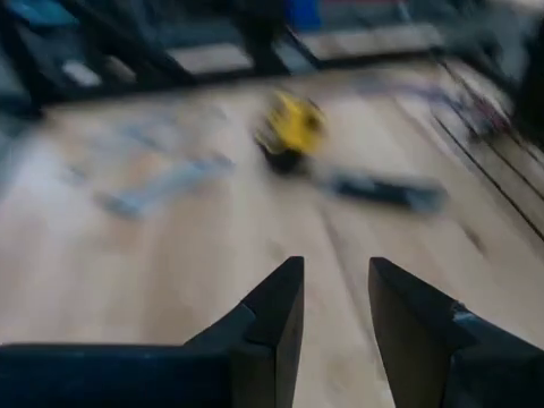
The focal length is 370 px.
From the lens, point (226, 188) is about 17.0 inches away.
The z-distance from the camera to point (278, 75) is 25.0 inches.
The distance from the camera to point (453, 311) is 2.7 inches.
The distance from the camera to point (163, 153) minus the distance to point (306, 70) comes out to -5.3 inches.
